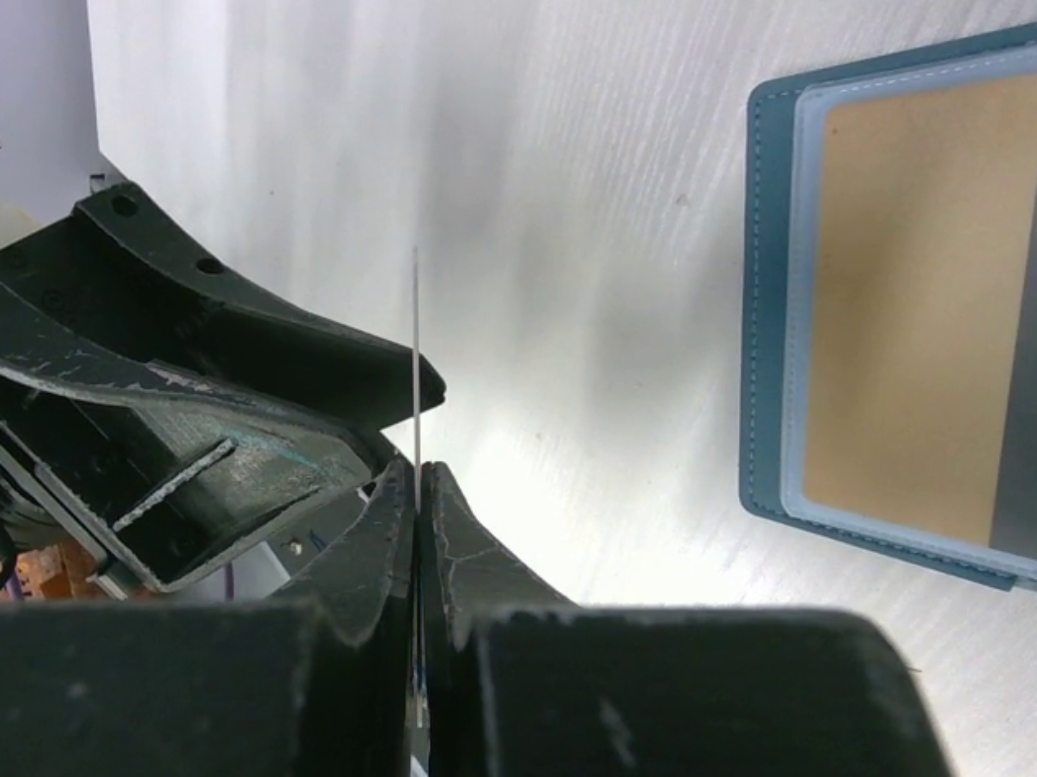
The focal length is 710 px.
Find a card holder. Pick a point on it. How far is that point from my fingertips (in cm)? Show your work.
Where the fingertips would meet: pixel (417, 474), depth ≈ 15.0 cm
Card holder: pixel (931, 396), depth ≈ 13.8 cm
Forward = object depth − fingertip depth = 13.8 − 15.0 = -1.2 cm
Right of the fingertips ≈ 10.2 cm
Down from the fingertips ≈ -1.6 cm
Total distance = √(forward² + right² + down²) = √((-1.2)² + 10.2² + (-1.6)²) = 10.4 cm
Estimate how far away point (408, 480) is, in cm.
13.1
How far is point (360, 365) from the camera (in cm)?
17.8
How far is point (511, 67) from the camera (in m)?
0.22
